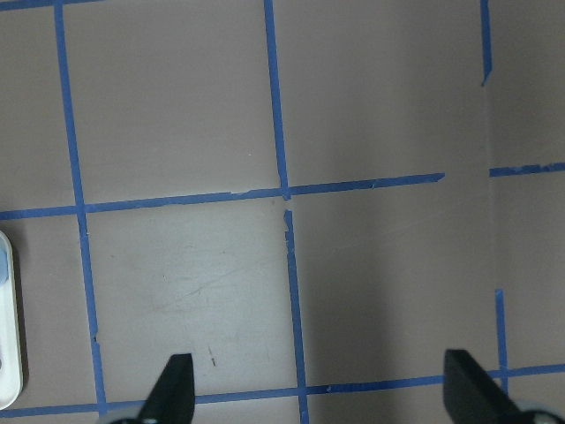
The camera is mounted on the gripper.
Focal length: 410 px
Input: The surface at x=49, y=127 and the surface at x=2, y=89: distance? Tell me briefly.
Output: 0.070 meters
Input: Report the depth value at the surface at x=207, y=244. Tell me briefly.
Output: That's 0.482 meters.
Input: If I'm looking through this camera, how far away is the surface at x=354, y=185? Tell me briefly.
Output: The depth is 0.476 meters.
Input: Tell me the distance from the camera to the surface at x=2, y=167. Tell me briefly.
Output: 0.477 meters or so.
